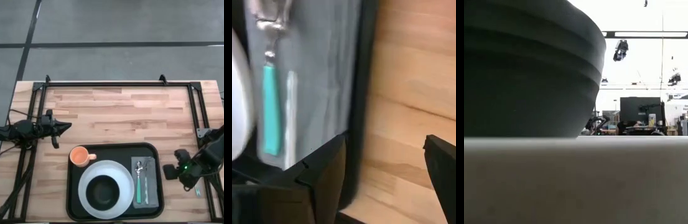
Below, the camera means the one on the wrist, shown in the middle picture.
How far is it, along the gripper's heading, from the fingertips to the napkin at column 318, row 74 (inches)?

Roughly 3.8 inches ahead of the tips.

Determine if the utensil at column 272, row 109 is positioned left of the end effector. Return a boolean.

true

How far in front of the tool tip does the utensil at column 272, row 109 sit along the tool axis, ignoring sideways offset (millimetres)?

Close to 120 millimetres.

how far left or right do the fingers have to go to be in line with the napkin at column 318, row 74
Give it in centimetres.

About 6.0 centimetres left, I think.

